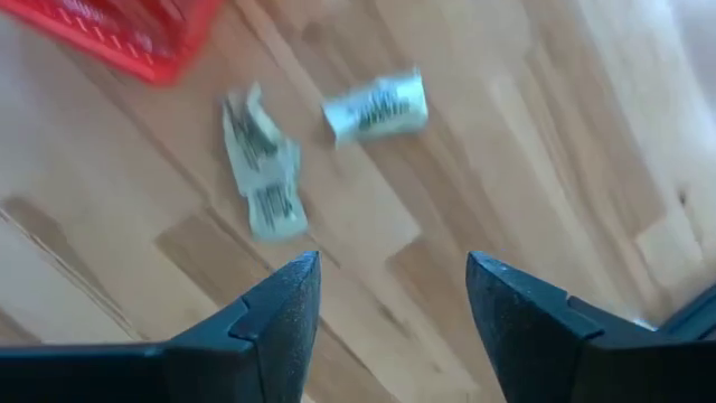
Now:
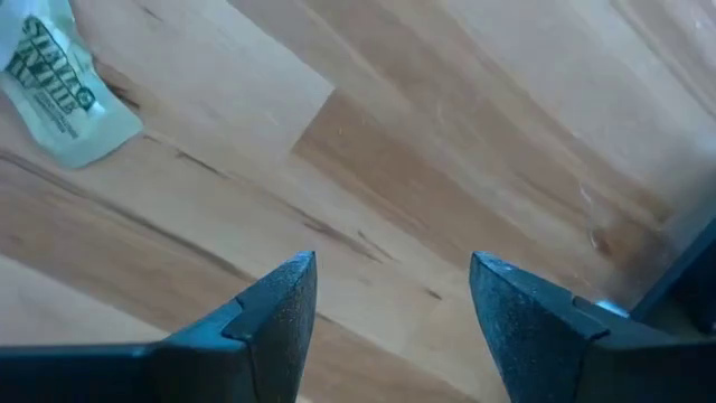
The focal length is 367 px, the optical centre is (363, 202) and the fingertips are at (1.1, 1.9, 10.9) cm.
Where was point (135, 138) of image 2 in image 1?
[300, 233]
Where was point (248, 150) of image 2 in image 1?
[360, 256]
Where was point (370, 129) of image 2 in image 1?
[432, 261]
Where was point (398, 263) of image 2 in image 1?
[421, 343]
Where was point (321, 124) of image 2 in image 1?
[406, 252]
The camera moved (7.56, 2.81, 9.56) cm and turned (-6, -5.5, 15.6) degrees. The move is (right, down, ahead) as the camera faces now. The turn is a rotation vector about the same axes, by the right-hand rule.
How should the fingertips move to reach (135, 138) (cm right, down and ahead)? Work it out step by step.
Same point in image 1: (300, 233)
Lens distortion: small
With the camera's turn undone = (300, 233) rotated by (6, 5.5, -15.6) degrees = (341, 206)
Shift in x = 341 - 135 = 206 px
Pixels from centre = 341 - 363 = -22 px
Depth = (focal length * move right - pixels from centre * move ahead) / shift = (367 * 7.56 - (-22) * 9.56) / 206 = (2774.52 - (-210.32)) / 206 = 2984.84 / 206 = 14.5 cm
Right of the camera = (x - centre x) * depth / focal length = (135 - 363) * 14.5 / 367 = -9.0 cm
Down from the camera = (y - centre y) * depth / focal length = (138 - 202) * 14.5 / 367 = -2.5 cm
Offset = (right, down, depth) - fingertips = (-9.0, -2.5, 14.5) - (1.1, 1.9, 10.9) = (-10.1, -4.4, 3.6) cm
Between the fingers? no
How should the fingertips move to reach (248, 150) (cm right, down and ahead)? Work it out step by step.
Same point in image 1: (360, 256)
Lens distortion: small
With the camera's turn undone = (360, 256) rotated by (6, 5.5, -15.6) degrees = (404, 212)
Shift in x = 404 - 248 = 156 px
Pixels from centre = 404 - 363 = 41 px
Depth = (focal length * move right - pixels from centre * move ahead) / shift = (367 * 7.56 - 41 * 9.56) / 156 = (2774.52 - 391.96) / 156 = 2382.56 / 156 = 15.3 cm
Right of the camera = (x - centre x) * depth / focal length = (248 - 363) * 15.3 / 367 = -4.8 cm
Down from the camera = (y - centre y) * depth / focal length = (150 - 202) * 15.3 / 367 = -2.2 cm
Offset = (right, down, depth) - fingertips = (-4.8, -2.2, 15.3) - (1.1, 1.9, 10.9) = (-5.9, -4.1, 4.4) cm
Between the fingers? no
